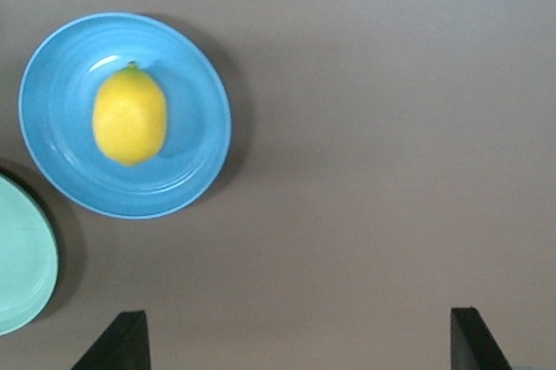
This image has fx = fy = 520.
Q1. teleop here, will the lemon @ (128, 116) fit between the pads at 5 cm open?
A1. no

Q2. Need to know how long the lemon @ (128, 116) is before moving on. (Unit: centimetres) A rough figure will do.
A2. 9 cm, roughly.

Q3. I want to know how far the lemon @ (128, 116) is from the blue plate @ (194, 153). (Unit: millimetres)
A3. Roughly 80 mm.

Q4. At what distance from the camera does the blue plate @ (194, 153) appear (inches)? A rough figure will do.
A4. Estimated at 20 in.

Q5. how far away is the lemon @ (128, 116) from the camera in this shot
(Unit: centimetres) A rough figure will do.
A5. It's roughly 44 cm from the lens.

